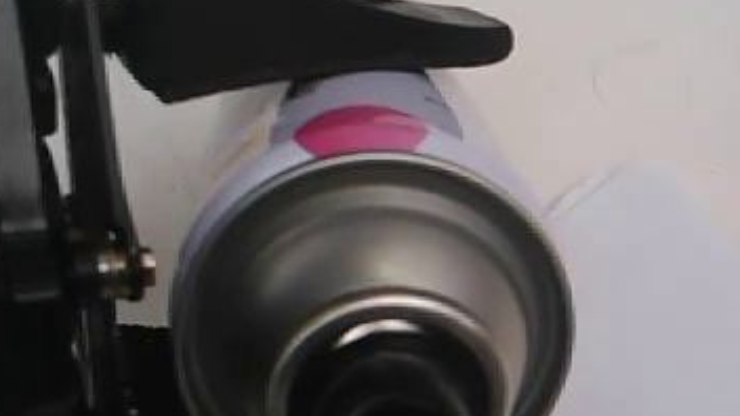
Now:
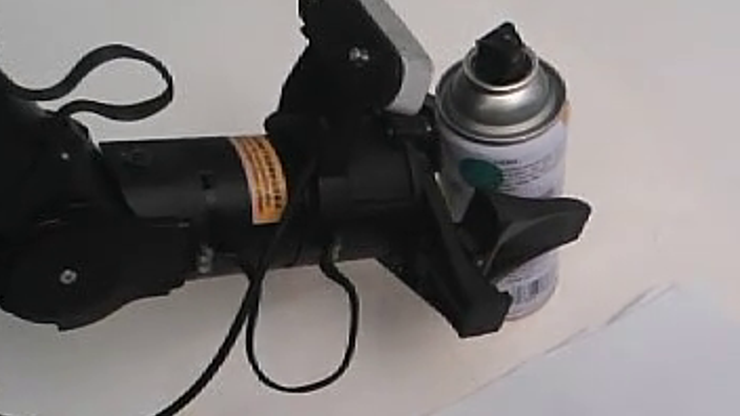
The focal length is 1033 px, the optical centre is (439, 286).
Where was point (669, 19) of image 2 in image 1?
out of view
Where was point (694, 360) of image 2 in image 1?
[651, 304]
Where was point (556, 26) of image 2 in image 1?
out of view
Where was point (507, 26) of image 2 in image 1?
out of view
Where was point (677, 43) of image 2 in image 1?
out of view
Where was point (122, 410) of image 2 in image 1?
out of view
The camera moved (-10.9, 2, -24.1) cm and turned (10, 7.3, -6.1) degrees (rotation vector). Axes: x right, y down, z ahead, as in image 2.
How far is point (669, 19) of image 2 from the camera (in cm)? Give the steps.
In image 1: out of view, so can't triangulate
Depth ≈ 67.2 cm
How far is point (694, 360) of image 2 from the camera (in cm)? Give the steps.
In image 1: (651, 304)
Lens distortion: small
Without the rotation = (651, 304) rotated by (-10, -7.3, 6.1) degrees = (507, 500)
Parallax in x = 507 − 694 = -187 px
Pixels from centre = 507 − 439 = 68 px
Depth = (focal length × move right − pixels from centre × move ahead) / parallax = (1033 × (-10.9) − 68 × (-24.1)) / (-187) = (-11259.7 − (-1638.8)) / (-187) = -9620.9 / (-187) = 51.4 cm
